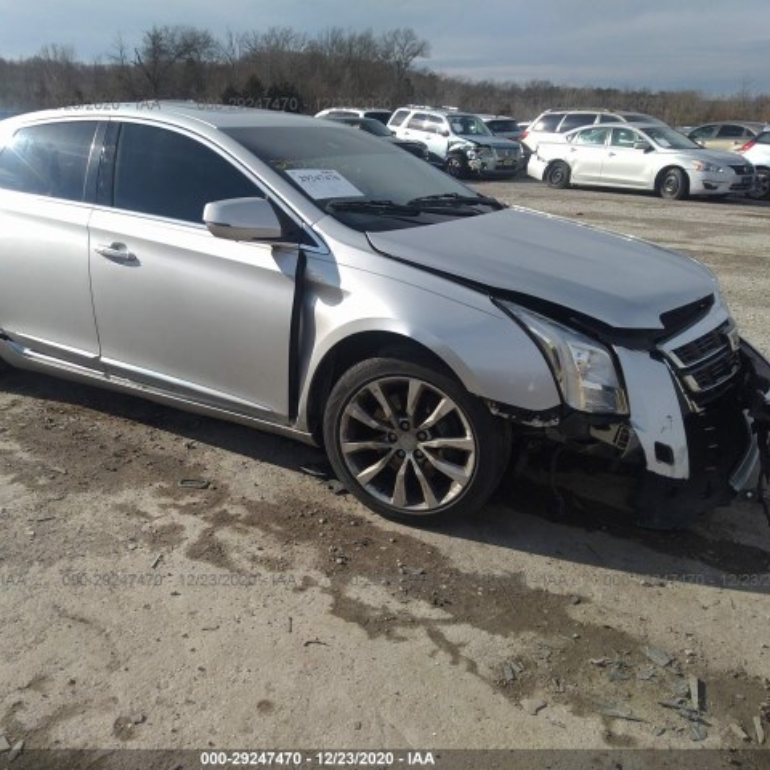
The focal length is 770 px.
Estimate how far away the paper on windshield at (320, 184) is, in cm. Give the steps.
Edges: (285, 172), (363, 195)
Physical size ≈ 39.2 cm
Size in pixels = √((363 - 285)² + (195 - 172)²) = 81 px
Distance from the camera = focal length × physical size / size in pixels = 770 × 39.2 / 81 = 372.6 cm
